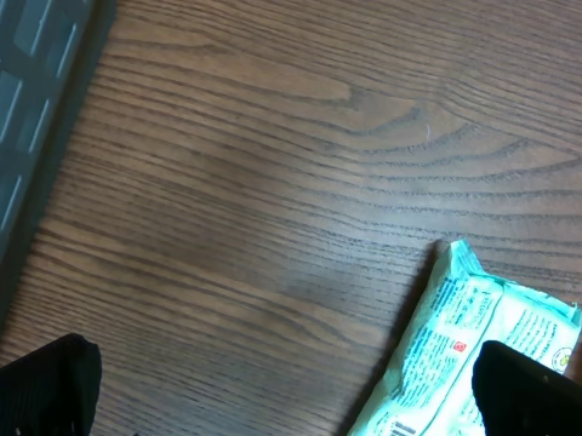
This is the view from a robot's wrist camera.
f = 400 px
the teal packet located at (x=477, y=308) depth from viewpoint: 0.183 meters.
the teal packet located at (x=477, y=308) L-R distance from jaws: 0.091 meters to the right.
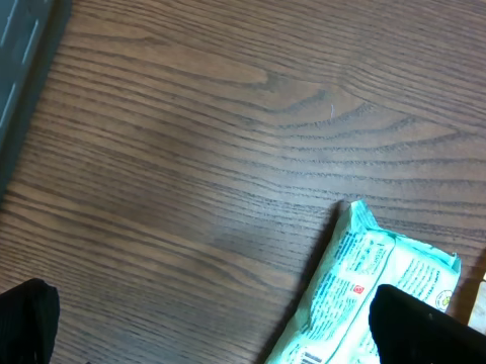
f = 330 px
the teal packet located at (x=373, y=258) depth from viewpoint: 0.183 meters.
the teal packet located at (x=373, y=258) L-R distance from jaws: 0.091 meters to the right.
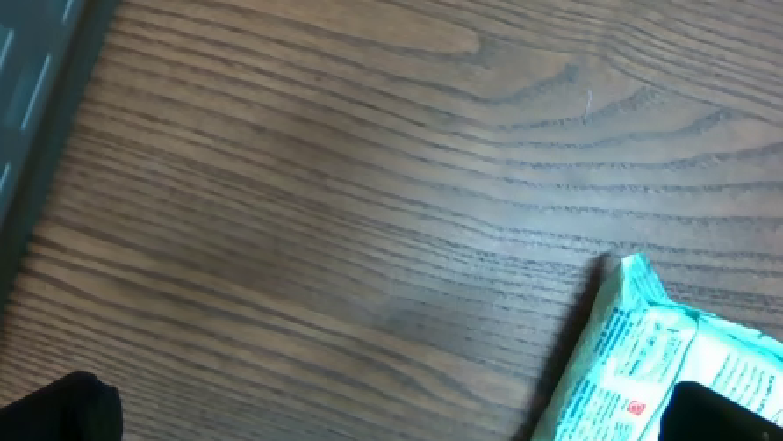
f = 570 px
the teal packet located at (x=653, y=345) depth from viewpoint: 0.186 meters.
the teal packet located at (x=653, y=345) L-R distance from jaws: 0.089 meters to the right.
